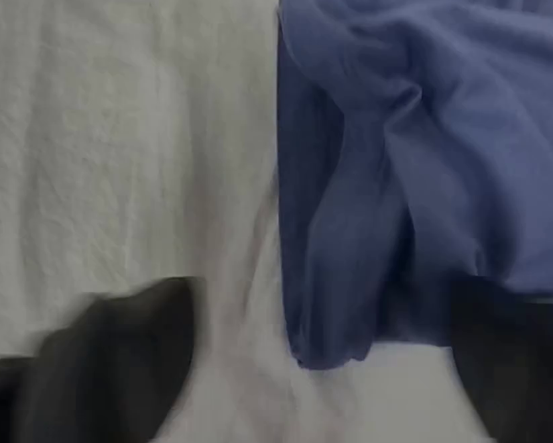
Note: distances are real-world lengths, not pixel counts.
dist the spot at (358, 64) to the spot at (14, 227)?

17.8cm

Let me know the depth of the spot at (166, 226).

15.2cm

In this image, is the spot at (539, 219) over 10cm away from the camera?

Yes

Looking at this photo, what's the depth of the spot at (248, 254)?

14.9cm

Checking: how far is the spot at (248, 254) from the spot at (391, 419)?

8.9cm

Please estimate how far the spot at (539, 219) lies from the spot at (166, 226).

16.1cm

